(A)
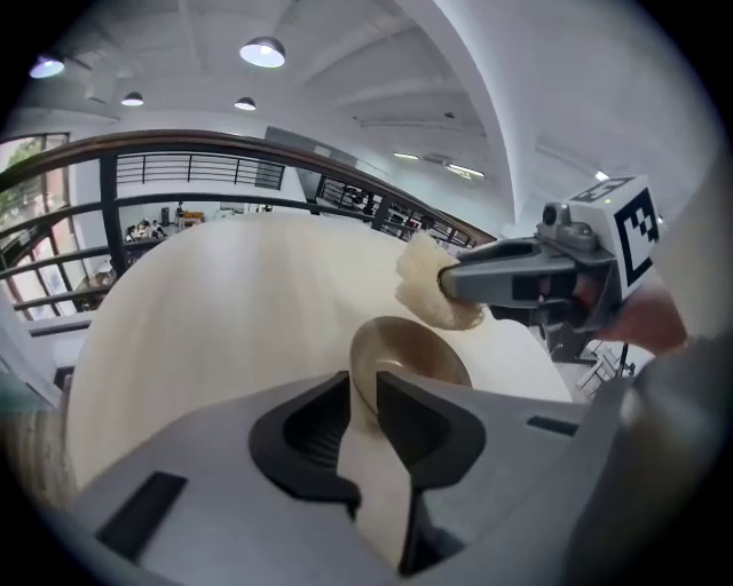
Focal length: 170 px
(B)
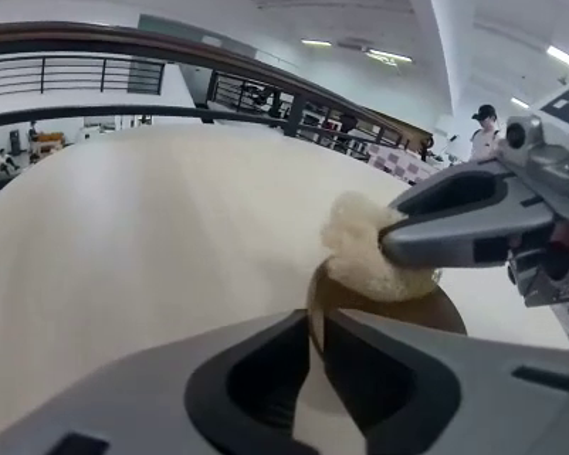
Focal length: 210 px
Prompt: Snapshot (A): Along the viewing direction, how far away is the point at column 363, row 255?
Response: About 43.6 cm.

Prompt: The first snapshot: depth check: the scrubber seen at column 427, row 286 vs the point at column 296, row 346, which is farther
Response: I'd go with the point at column 296, row 346.

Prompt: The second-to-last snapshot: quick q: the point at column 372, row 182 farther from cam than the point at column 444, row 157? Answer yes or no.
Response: No

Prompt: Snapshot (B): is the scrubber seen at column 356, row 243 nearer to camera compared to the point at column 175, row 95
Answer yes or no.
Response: Yes

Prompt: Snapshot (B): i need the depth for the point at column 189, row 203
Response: It's roughly 25.1 cm from the lens.

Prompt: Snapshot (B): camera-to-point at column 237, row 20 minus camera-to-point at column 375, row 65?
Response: Close to -77.2 cm.

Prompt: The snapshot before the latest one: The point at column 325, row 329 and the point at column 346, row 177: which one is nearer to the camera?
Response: It looks like the point at column 325, row 329 is nearer.

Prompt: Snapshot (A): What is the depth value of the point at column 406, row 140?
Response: About 372.1 cm from the camera.

